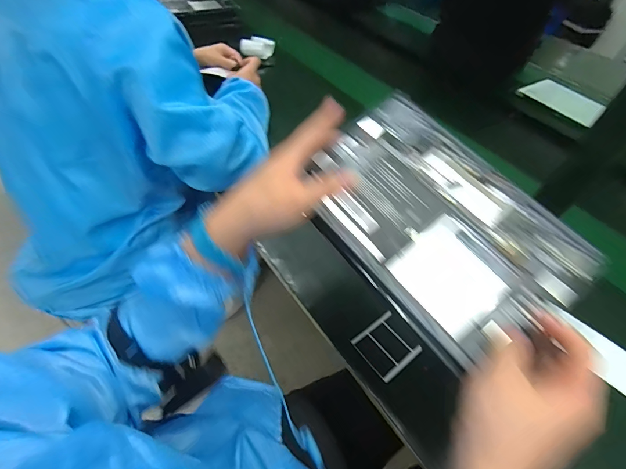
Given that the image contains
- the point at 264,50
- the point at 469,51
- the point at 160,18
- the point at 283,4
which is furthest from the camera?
the point at 283,4

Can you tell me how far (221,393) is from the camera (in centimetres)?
54.0

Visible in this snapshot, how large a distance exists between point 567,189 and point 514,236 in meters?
0.205

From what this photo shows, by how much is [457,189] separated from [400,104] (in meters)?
0.114

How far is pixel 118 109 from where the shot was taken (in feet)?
1.606

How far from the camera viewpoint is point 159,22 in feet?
1.429

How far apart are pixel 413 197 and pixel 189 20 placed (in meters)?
0.901

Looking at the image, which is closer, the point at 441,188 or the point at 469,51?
the point at 441,188

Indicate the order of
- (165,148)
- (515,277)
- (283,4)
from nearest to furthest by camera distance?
(515,277) < (165,148) < (283,4)

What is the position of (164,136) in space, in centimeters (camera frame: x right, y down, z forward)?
(-21.0, -13.9, 48.4)

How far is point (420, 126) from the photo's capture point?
1.217ft

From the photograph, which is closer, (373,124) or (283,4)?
(373,124)

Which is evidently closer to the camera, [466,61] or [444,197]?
[444,197]

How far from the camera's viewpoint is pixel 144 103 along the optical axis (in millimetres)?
455

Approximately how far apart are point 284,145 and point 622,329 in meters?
0.572

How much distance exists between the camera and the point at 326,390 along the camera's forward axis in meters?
0.595

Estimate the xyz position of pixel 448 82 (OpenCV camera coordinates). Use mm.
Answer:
(487, -550, 1234)

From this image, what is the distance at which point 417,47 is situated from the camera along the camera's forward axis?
46.95 inches

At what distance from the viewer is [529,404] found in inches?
9.50

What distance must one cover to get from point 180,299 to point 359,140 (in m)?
0.241

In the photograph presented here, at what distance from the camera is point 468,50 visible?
1.156 m

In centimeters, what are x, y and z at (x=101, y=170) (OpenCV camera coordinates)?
(-35.1, -10.6, 56.7)

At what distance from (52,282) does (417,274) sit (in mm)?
773
